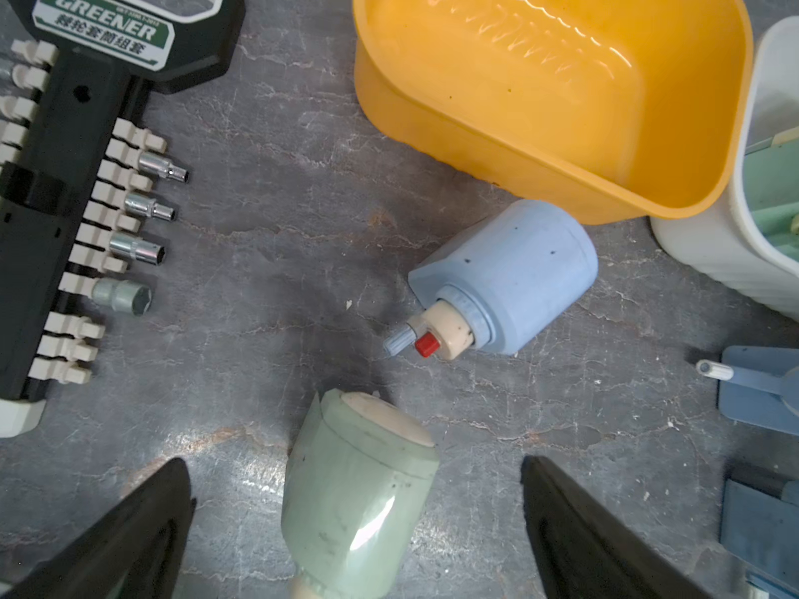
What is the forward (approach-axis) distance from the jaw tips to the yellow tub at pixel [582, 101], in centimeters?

23.2cm

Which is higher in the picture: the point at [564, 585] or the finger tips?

the finger tips

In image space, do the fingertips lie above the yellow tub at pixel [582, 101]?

no

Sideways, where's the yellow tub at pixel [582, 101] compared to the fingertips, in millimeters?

180mm to the right

